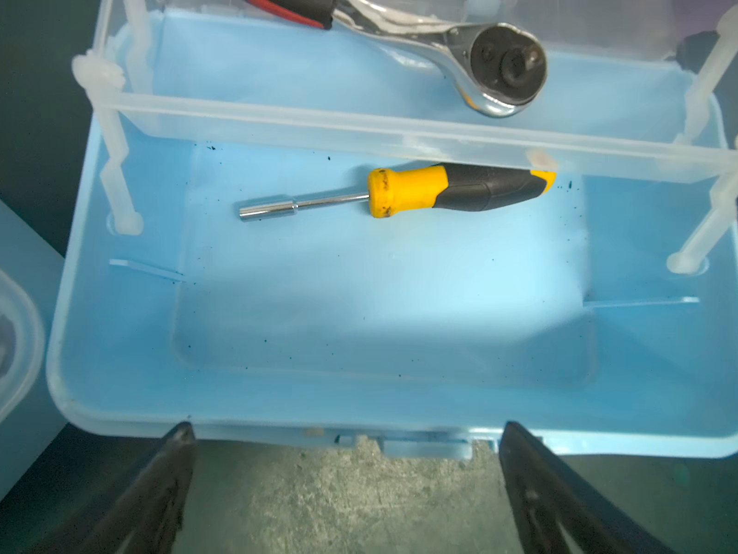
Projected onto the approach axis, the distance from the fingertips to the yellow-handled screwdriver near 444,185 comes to 11.6cm.
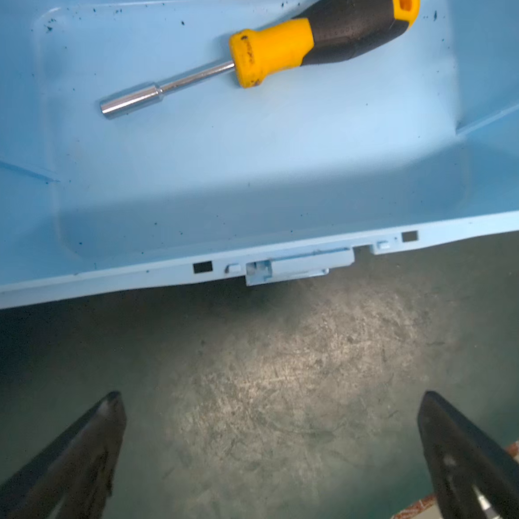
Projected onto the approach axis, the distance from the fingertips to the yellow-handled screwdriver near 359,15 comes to 14.1cm.
